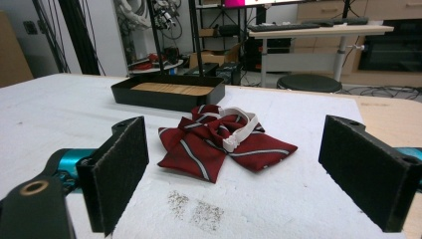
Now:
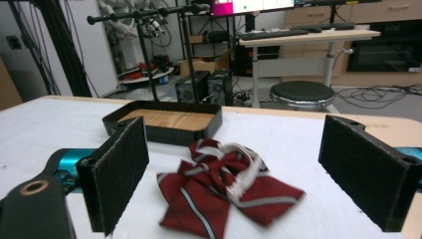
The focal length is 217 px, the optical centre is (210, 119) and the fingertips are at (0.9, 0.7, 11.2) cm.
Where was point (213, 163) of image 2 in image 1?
[212, 122]
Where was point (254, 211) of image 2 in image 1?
[246, 159]
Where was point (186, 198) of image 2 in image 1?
[184, 147]
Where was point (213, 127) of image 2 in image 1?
[216, 97]
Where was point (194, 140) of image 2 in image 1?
[196, 106]
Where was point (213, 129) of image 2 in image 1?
[216, 99]
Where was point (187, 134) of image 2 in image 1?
[190, 102]
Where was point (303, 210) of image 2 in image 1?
[293, 161]
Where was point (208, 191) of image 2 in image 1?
[205, 143]
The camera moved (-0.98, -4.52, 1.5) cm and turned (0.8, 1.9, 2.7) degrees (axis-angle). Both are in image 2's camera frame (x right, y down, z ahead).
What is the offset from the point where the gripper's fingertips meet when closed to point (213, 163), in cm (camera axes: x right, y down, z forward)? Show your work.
In image 1: (212, 122)
Lens distortion: small
With the camera's turn undone = (212, 122) rotated by (-0.8, -1.9, -2.7) degrees = (205, 125)
Shift in y = 125 - 163 = -38 px
Pixels from centre = 125 - 119 = 6 px
Depth = (focal length * move down - pixels from centre * move ahead) / shift = (217 * (-4.52) - 6 * 1.5) / (-38) = (-980.84 - 9) / (-38) = -989.84 / (-38) = 26.0 cm
Right of the camera = (x - centre x) * depth / focal length = (213 - 210) * 26.0 / 217 = 0.4 cm
Down from the camera = (y - centre y) * depth / focal length = (163 - 119) * 26.0 / 217 = 5.3 cm
From the fingertips = (right, down, depth) - fingertips = (0.4, 5.3, 26.0) - (0.9, 0.7, 11.2) = (-0.5, 4.6, 14.8) cm
Between the fingers? no
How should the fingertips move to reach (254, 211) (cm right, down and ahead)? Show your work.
In image 1: (246, 159)
Lens distortion: small
With the camera's turn undone = (246, 159) rotated by (-0.8, -1.9, -2.7) degrees = (241, 160)
Shift in y = 160 - 211 = -51 px
Pixels from centre = 160 - 119 = 41 px
Depth = (focal length * move down - pixels from centre * move ahead) / shift = (217 * (-4.52) - 41 * 1.5) / (-51) = (-980.84 - 61.5) / (-51) = -1042.34 / (-51) = 20.4 cm
Right of the camera = (x - centre x) * depth / focal length = (254 - 210) * 20.4 / 217 = 4.1 cm
Down from the camera = (y - centre y) * depth / focal length = (211 - 119) * 20.4 / 217 = 8.6 cm
From the fingertips = (right, down, depth) - fingertips = (4.1, 8.6, 20.4) - (0.9, 0.7, 11.2) = (3.2, 7.9, 9.2) cm
Between the fingers? no
